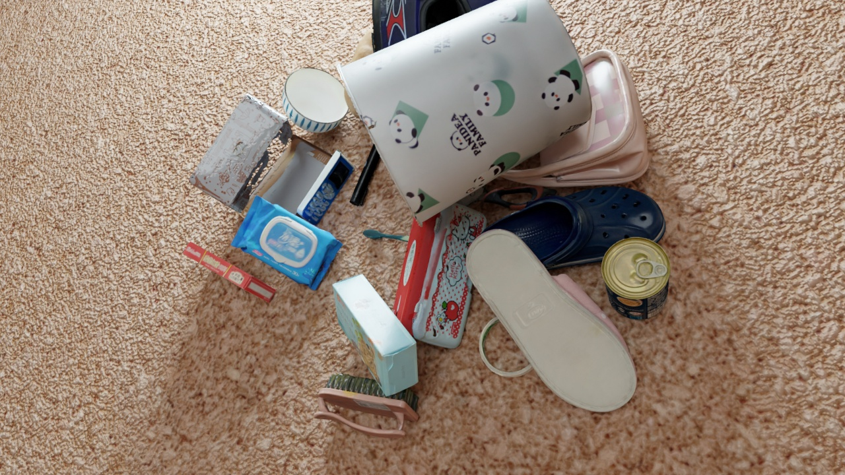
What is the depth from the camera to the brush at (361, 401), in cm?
83.1
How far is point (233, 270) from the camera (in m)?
0.981
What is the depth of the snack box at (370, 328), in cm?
82.9
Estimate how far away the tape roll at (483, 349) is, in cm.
81.7
